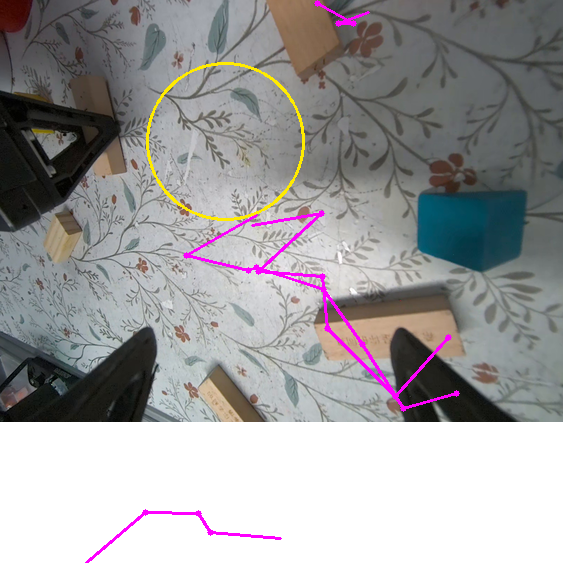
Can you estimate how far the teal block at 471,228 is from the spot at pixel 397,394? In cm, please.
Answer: 7.1
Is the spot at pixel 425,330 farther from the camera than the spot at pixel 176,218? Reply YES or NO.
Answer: NO
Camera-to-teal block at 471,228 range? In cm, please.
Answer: 10.5
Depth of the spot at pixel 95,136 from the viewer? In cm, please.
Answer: 18.3
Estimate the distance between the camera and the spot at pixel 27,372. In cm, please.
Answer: 41.6
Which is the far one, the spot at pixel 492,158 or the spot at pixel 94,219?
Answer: spot at pixel 94,219
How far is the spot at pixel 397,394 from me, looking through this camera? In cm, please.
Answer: 9.4
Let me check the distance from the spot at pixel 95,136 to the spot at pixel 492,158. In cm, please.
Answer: 25.8
